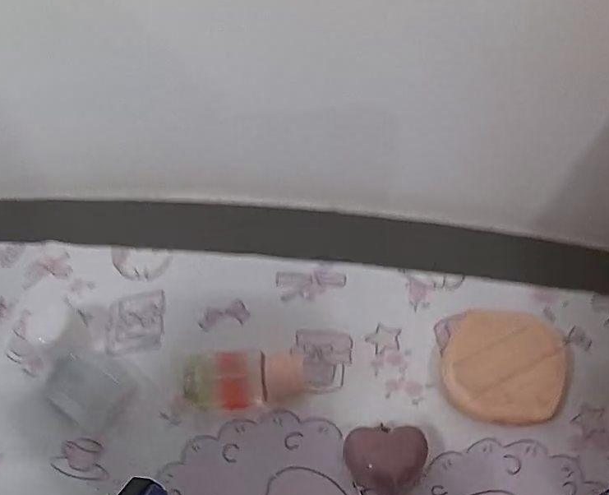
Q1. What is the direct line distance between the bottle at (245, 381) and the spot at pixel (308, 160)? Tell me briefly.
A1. Roughly 5.7 in.

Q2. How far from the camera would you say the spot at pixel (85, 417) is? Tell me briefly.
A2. Looks like 9.4 in.

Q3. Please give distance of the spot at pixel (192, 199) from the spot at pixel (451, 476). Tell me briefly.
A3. My estimate is 10.0 in.

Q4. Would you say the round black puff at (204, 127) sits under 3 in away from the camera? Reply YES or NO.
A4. I can't find the round black puff in this picture.

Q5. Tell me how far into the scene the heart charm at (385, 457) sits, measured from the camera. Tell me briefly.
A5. That's 7.6 in.

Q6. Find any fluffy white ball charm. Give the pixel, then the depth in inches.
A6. I can't find the fluffy white ball charm in this picture.

